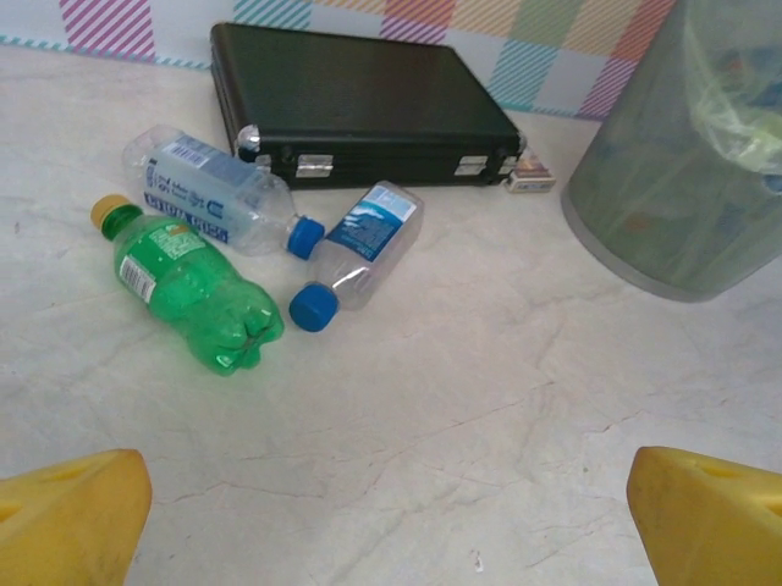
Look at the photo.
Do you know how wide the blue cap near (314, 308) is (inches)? 1.3 in.
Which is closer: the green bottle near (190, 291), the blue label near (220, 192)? The green bottle.
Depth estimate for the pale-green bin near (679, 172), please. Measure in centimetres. 41.0 cm.
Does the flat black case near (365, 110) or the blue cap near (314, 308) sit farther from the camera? The flat black case.
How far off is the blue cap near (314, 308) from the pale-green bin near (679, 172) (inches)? 13.1 in.
